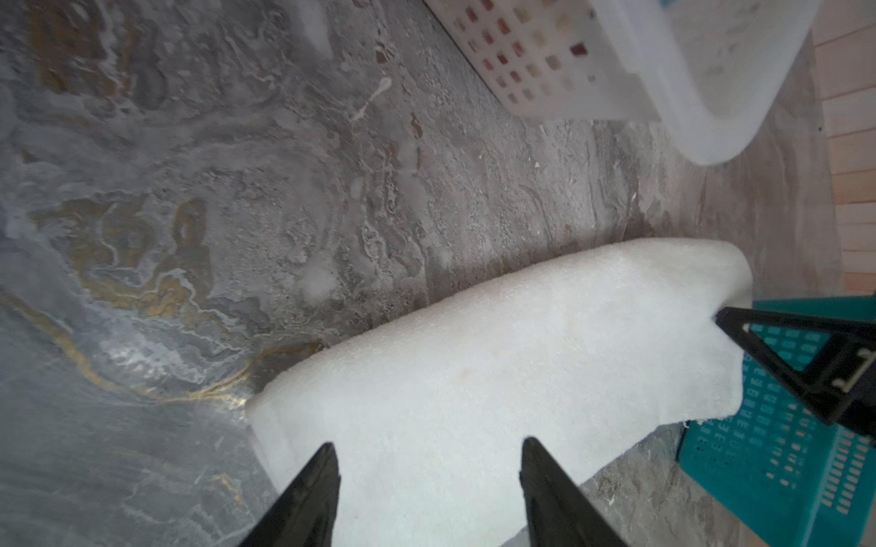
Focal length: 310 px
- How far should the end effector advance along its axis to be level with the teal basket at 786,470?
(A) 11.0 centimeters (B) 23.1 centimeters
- A
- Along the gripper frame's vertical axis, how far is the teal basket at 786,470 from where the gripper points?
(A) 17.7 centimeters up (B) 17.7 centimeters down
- B
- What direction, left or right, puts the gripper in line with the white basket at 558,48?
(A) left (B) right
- B
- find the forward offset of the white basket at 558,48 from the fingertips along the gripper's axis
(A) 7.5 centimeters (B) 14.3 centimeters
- A
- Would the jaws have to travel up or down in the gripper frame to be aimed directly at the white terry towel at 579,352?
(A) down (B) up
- A
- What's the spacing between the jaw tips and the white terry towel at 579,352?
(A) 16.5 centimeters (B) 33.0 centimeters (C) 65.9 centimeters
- A
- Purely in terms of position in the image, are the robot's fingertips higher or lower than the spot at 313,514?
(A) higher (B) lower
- A
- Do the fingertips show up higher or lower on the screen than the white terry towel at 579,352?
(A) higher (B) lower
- B
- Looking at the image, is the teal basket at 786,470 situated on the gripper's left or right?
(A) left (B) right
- B
